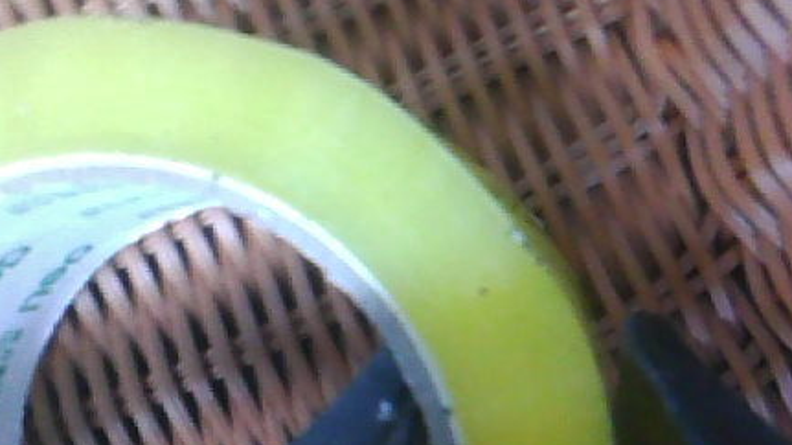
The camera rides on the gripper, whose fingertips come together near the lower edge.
In the left-right direction, the brown basket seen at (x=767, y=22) is displaced from the claw by 3 cm right.
The sideways correction needed to align the end effector with the tape is 4 cm left.
For pointing at the tape, the required shift in the wrist image is up.
